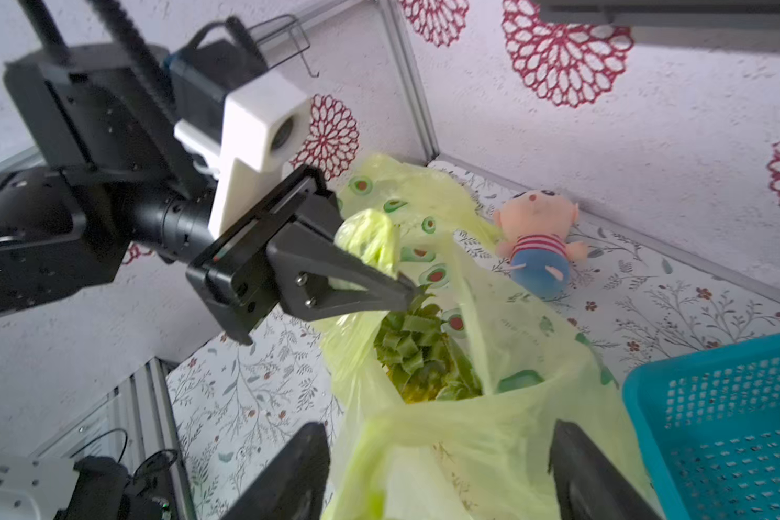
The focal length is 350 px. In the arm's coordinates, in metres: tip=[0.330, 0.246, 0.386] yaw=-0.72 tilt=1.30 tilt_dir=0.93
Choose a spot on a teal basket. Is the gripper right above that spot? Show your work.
Teal basket: pixel (764, 493)
Spot straight below the gripper: below the picture
Offset right in the picture ≈ 0.221 m
Offset up in the picture ≈ 0.067 m
Picture right, in the arm's axes = (cos(yaw), sin(yaw)) = (cos(-0.72), sin(-0.72)) = (0.752, -0.659)
Picture up, in the arm's axes = (-sin(yaw), cos(yaw)) = (0.659, 0.752)
Move = offset right × picture right + offset up × picture up = 0.221 × (0.752, -0.659) + 0.067 × (0.659, 0.752) = (0.210, -0.095) m
Goal = tip + move = (0.330, 0.246) + (0.210, -0.095) = (0.540, 0.151) m
Distance to move = √(0.210² + (-0.095)²) = 0.230 m
Lined up (within 0.02 m)? 0.230 ≥ 0.02, so no
